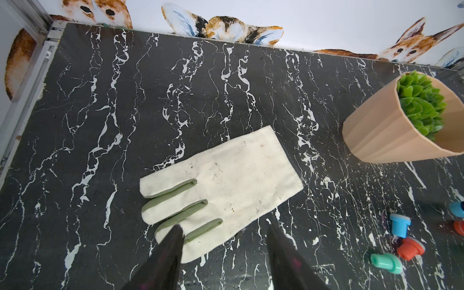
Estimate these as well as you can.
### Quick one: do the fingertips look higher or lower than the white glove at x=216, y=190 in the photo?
The fingertips are lower in the photo.

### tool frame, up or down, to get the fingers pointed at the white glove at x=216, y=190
The gripper should go down.

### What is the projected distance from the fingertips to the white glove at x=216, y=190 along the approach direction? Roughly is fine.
Still 6 inches.

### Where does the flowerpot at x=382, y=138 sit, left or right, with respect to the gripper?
Hmm, right.

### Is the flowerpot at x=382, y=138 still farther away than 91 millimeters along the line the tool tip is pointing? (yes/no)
yes

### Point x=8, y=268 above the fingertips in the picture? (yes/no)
No.

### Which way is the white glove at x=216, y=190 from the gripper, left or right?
Left, no doubt.

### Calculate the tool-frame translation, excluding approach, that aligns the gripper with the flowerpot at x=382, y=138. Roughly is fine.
Go 10 inches to the right and 1 inch down.

